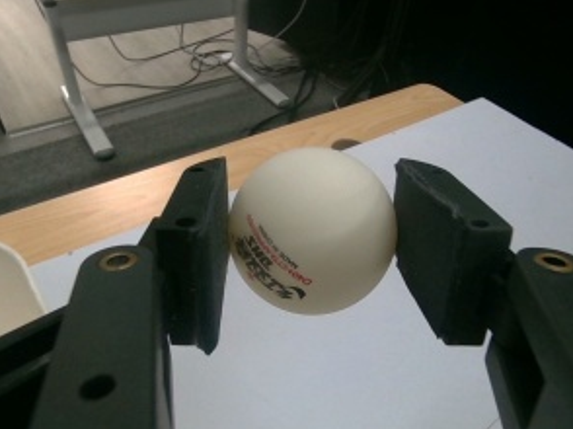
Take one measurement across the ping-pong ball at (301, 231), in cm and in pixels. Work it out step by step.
True size ≈ 4.1 cm
Edges: (230, 231), (394, 231)
Size in the image = 394 − 230 = 164 px
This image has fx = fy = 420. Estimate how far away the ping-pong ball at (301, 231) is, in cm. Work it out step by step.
Depth = focal length × true size ÷ size in the image = 420 × 4.1 ÷ 164 = 10.5 cm
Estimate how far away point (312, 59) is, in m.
2.152
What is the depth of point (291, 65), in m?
2.257
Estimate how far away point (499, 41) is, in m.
1.331
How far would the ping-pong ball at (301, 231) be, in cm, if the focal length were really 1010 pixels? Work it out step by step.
Depth = focal length × true size ÷ size in the image = 1010 × 4.1 ÷ 164 = 25.2 cm
